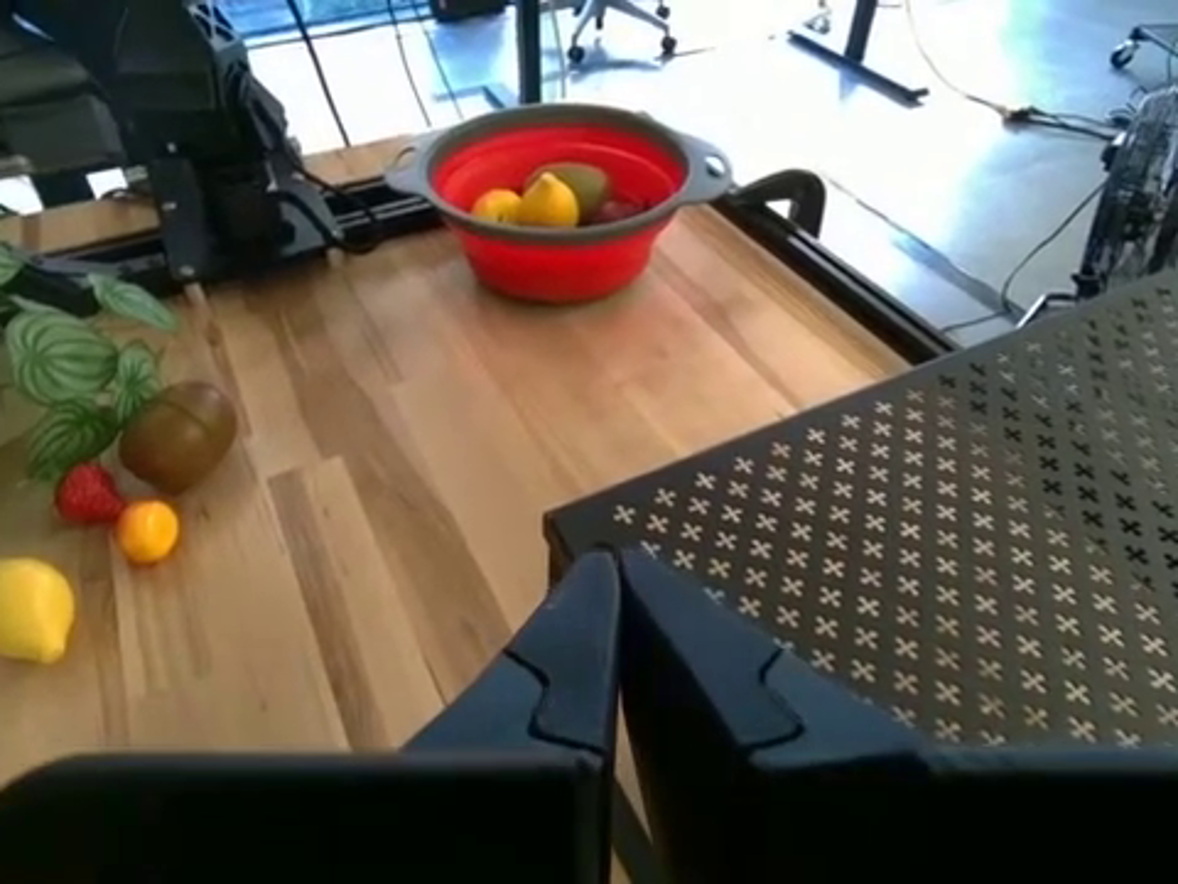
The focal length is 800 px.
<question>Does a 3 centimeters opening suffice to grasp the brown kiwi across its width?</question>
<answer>no</answer>
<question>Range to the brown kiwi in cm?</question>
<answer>44.9 centimeters</answer>
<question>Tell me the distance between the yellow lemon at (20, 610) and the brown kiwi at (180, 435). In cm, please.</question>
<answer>12.2 centimeters</answer>
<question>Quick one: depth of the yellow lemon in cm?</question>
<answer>36.7 centimeters</answer>
